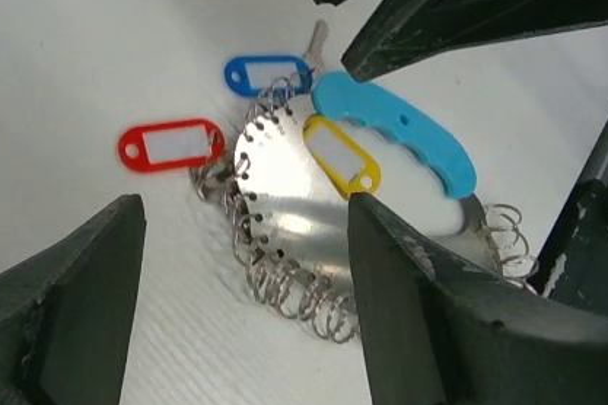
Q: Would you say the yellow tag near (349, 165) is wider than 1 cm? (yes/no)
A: yes
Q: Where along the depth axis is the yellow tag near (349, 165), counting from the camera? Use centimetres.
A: That's 28.0 cm.
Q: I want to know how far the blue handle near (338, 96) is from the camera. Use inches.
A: The camera is 11.6 in from the blue handle near (338, 96).
